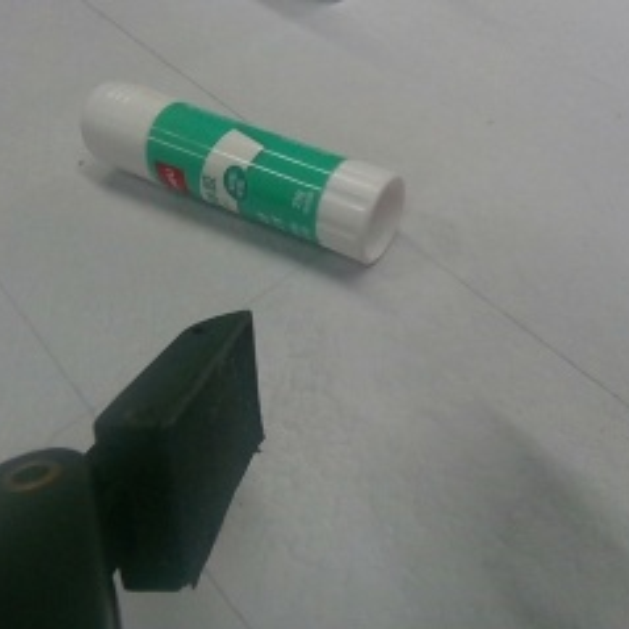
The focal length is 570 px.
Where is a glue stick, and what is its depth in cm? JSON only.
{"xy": [327, 198], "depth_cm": 14.6}
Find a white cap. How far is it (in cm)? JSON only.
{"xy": [364, 193], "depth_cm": 14.5}
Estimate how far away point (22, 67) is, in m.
0.219
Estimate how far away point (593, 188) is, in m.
0.182
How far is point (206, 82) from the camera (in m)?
0.214
